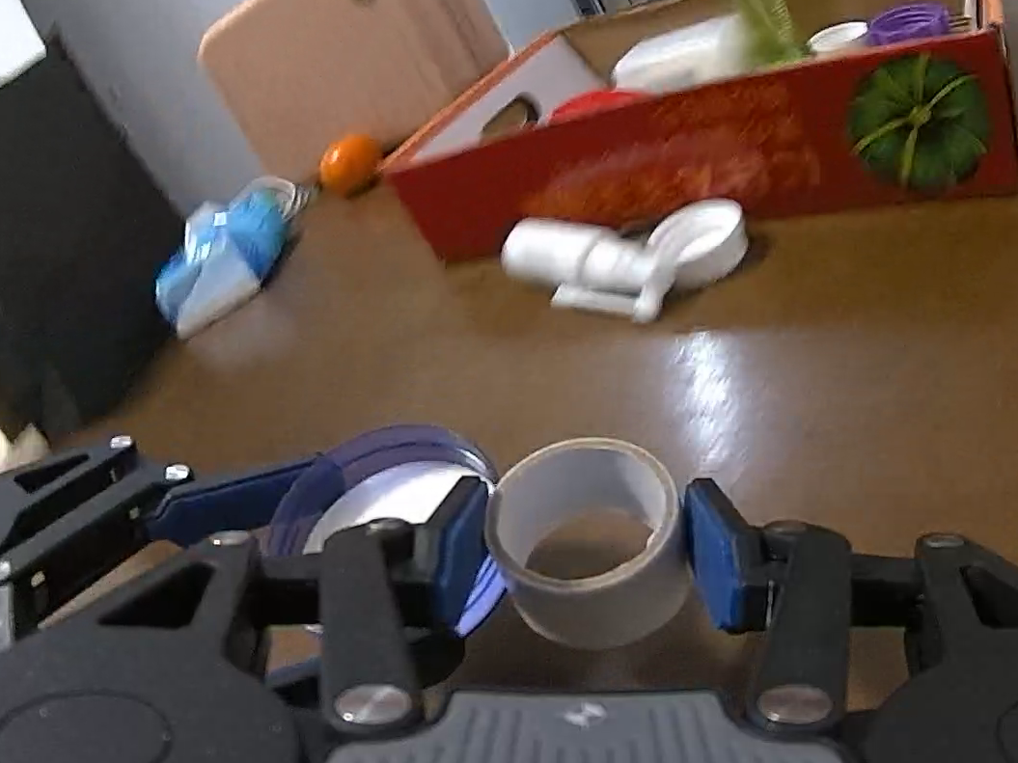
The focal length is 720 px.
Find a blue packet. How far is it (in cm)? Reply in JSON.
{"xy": [230, 245], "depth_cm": 55.5}
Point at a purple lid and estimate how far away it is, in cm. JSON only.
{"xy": [918, 19], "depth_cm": 38.8}
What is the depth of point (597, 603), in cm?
11.8
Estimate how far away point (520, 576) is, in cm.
11.9
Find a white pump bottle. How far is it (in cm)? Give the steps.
Position in the image: (587, 256)
Opposite edges: (580, 308), (595, 226)
Apparent size = sqrt((595 - 580)^2 + (308 - 226)^2) = 83 px
True size ≈ 3.6 cm
Distance = focal length * true size / apparent size = 720 * 3.6 / 83 = 31.2 cm
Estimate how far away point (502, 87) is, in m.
0.475
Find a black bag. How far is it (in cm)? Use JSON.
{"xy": [27, 227], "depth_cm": 50.0}
